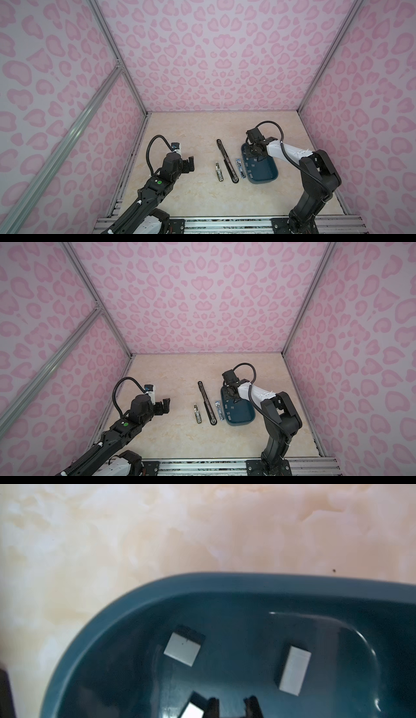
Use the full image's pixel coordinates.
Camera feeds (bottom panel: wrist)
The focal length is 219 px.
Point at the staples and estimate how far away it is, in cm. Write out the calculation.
Position in the image: (182, 648)
Edges: (169, 638), (198, 652)
Apparent span = √((198 − 169)² + (652 − 638)²) = 32 px
True span ≈ 1.8 cm
Distance from the camera = focal length × true span ÷ apparent span = 219 × 1.8 ÷ 32 = 12.3 cm
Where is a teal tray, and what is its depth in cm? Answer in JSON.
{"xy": [257, 583], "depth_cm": 6.6}
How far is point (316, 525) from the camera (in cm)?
13.2
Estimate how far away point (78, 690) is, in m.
0.069
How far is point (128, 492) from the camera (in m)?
0.128
